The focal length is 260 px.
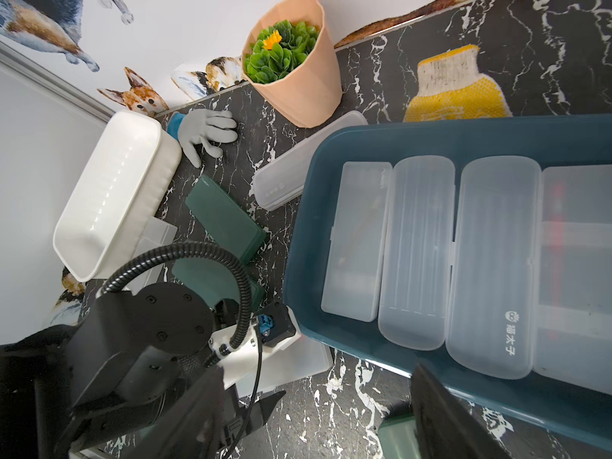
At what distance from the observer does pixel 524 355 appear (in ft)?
0.760

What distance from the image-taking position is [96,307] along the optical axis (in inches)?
6.40

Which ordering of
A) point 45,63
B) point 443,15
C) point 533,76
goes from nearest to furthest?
point 533,76 → point 443,15 → point 45,63

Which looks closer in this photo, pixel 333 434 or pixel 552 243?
pixel 552 243

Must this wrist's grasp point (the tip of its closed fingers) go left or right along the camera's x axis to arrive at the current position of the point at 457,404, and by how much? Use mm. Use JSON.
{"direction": "right", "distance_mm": 38}

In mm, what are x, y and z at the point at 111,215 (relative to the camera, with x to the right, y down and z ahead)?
(-494, -32, 684)

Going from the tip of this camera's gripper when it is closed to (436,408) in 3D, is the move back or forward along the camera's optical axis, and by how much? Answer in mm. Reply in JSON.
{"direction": "back", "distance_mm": 19}

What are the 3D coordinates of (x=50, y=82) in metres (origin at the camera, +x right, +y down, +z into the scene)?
(-0.625, -0.339, 0.667)

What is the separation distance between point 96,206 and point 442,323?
32.05 inches

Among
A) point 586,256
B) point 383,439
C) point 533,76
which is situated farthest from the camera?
point 533,76

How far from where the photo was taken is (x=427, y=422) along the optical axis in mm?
81

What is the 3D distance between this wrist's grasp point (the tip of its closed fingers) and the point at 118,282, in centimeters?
14.0

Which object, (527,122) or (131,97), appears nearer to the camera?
(527,122)

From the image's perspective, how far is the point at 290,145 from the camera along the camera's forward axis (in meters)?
0.477

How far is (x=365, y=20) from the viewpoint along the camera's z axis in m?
0.461

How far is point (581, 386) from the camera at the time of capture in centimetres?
21.1

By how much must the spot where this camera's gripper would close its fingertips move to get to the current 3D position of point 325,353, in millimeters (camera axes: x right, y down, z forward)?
(23, 107, 255)

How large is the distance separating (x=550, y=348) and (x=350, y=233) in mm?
221

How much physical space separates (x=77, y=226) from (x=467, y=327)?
852 mm

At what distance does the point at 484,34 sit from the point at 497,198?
0.248 m

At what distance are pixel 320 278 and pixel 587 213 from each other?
28.5 centimetres

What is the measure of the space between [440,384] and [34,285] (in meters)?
0.862

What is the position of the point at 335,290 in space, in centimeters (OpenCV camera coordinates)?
(3.8, 7.2, 32.1)

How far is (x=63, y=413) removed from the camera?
0.160 metres

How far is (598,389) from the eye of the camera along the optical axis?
0.207 metres

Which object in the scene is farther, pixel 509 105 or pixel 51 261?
pixel 51 261

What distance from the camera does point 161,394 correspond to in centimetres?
18.5
